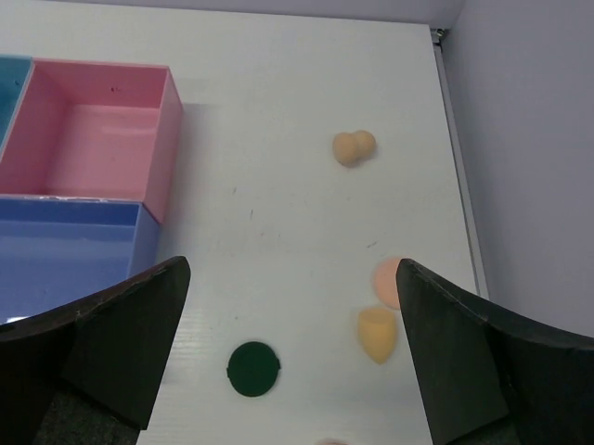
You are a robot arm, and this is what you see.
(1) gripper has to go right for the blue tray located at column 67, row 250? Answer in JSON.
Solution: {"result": false}
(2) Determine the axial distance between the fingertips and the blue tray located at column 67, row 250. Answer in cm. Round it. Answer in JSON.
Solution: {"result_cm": 15}
